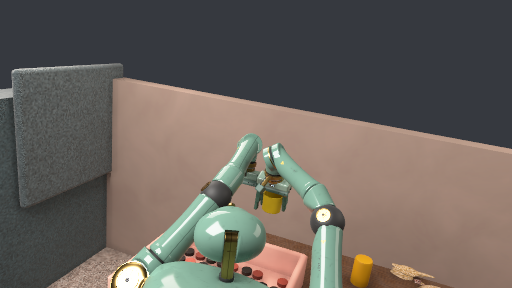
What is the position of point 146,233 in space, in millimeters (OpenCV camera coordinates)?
(-824, 674, 2852)

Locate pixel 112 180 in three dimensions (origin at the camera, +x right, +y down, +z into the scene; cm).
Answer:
(-107.7, 27.4, 284.6)

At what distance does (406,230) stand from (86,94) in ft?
6.987

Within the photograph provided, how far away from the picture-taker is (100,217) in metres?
2.885

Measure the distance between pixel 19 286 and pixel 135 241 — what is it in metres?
0.802

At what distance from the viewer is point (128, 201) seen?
2840 millimetres

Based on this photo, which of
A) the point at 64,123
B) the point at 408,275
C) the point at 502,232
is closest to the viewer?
the point at 408,275

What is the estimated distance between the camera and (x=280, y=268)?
165.9cm

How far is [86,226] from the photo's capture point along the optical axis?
2.758m

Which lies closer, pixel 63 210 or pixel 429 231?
pixel 429 231

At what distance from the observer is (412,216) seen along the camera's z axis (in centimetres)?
214.6

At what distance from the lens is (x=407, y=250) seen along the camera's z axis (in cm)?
220.1

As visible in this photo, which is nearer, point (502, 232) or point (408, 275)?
point (408, 275)

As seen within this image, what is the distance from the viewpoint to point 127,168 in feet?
9.087

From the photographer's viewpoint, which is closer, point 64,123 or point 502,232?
point 502,232

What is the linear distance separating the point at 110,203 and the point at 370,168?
1.945 meters

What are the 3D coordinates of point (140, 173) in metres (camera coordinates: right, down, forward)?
(-0.835, 0.213, 2.739)

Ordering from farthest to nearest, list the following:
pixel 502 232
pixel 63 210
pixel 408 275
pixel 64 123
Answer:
pixel 63 210, pixel 64 123, pixel 502 232, pixel 408 275

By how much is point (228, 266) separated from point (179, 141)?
178.4cm

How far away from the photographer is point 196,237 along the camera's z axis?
85.8 cm

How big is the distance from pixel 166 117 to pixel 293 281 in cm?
151.4

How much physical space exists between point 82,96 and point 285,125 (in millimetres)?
1297

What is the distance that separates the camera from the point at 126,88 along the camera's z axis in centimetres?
261.0
